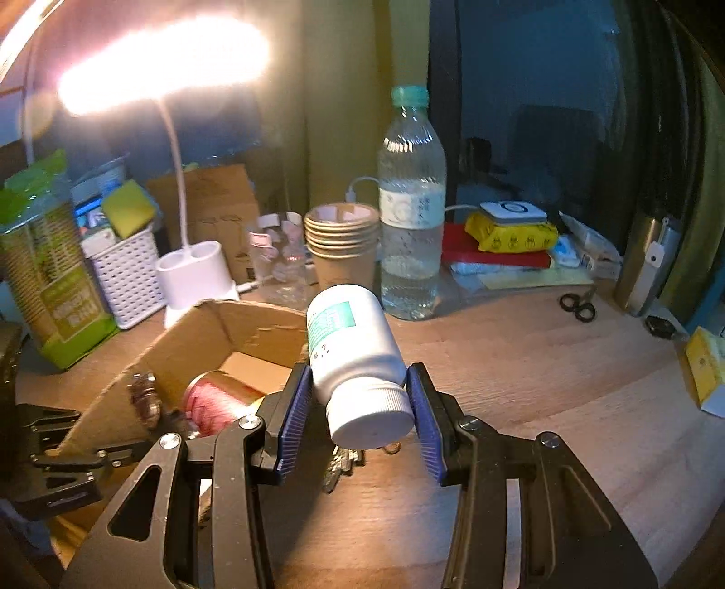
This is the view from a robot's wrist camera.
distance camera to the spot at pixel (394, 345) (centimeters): 12
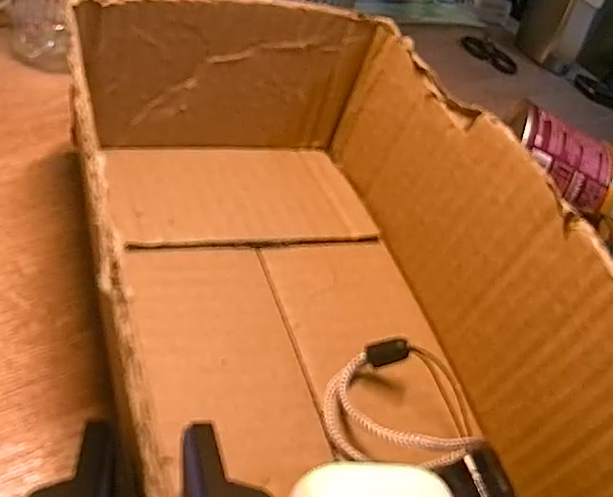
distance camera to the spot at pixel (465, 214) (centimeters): 19
